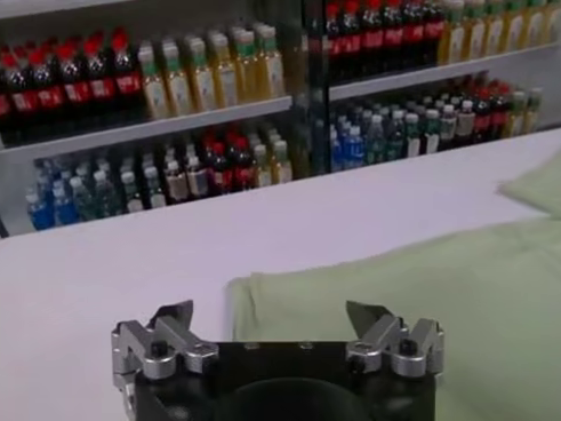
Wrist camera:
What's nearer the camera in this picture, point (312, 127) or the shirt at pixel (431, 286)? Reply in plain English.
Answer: Checking point (312, 127) against the shirt at pixel (431, 286), the one with less depth is the shirt at pixel (431, 286).
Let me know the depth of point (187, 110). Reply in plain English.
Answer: From the viewpoint of this photo, point (187, 110) is 111.0cm away.
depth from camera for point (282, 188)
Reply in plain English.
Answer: From the viewpoint of this photo, point (282, 188) is 51.6cm away.
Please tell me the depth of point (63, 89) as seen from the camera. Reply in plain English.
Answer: The camera is separated from point (63, 89) by 98.4cm.
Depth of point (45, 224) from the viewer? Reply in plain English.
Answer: From the viewpoint of this photo, point (45, 224) is 111.5cm away.
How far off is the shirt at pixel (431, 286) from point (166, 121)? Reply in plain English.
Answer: The 3D distance between point (166, 121) and the shirt at pixel (431, 286) comes to 93.5cm.
